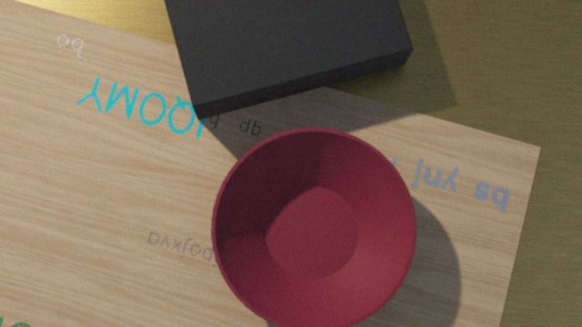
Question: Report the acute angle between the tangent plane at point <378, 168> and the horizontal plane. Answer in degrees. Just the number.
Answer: 51

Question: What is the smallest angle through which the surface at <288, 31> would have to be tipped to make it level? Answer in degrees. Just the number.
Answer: 0

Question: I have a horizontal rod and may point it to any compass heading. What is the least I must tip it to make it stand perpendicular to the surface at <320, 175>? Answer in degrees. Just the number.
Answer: 48

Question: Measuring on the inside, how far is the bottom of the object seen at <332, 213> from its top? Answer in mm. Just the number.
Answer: 22

